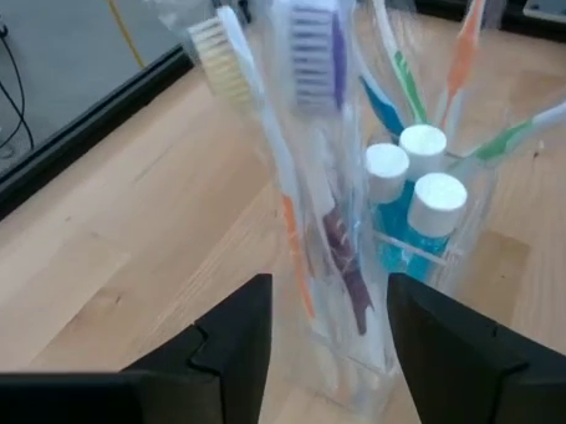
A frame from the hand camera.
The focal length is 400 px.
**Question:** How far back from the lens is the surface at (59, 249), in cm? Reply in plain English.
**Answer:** 28.6 centimeters.

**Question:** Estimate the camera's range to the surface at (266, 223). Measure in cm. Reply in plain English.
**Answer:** The surface at (266, 223) sits about 28.9 centimeters away.

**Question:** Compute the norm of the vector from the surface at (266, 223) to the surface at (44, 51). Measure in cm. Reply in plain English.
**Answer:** About 245.6 centimeters.

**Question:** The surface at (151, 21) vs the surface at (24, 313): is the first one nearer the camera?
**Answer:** Nope

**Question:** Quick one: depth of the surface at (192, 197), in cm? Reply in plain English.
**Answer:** The camera is 30.9 centimeters from the surface at (192, 197).

